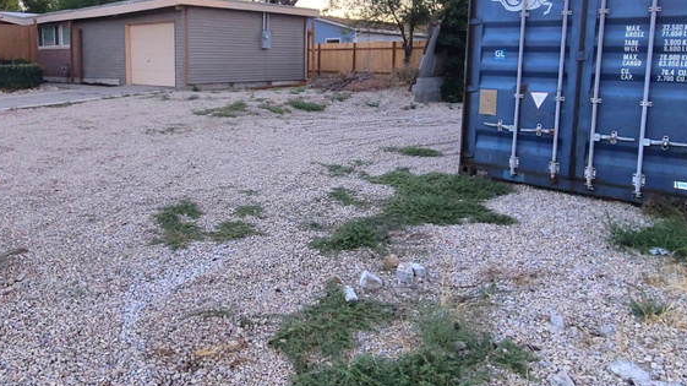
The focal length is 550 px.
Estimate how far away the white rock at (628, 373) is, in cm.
242.9
